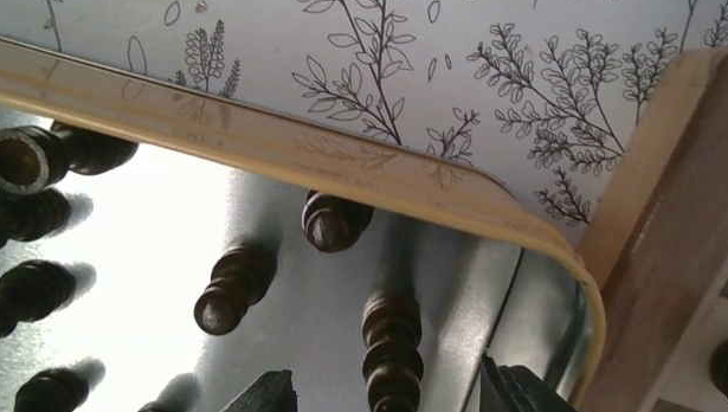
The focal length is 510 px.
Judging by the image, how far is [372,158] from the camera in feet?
0.370

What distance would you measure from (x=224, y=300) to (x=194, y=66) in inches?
2.37

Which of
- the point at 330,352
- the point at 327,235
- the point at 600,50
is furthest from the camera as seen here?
the point at 330,352

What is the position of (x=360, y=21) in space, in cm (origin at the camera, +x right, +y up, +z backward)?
(-0.1, 4.6, -12.9)

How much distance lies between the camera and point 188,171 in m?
0.136

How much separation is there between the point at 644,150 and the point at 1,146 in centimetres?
14.4

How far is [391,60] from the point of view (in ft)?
0.430

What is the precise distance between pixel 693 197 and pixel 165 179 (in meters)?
0.131

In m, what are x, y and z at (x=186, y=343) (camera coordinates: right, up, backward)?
(-0.052, -0.040, -0.150)

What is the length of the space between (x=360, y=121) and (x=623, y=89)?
2.74 inches

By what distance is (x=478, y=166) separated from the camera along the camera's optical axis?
0.137 metres

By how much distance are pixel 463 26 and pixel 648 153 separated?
5.6 cm

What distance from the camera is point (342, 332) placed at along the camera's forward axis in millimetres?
147

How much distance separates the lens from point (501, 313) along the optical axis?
143mm

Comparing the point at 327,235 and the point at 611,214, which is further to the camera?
the point at 611,214

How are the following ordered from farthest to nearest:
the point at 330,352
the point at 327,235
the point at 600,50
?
the point at 330,352 > the point at 600,50 > the point at 327,235

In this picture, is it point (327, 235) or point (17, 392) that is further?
point (17, 392)

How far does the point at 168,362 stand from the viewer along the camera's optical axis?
0.152 metres

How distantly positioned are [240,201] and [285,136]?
0.038 meters

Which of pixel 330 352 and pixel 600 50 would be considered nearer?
pixel 600 50

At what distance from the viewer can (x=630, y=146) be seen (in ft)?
0.434

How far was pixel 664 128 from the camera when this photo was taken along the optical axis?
0.119 meters

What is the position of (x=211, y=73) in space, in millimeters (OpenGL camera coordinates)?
(-39, 34, -134)
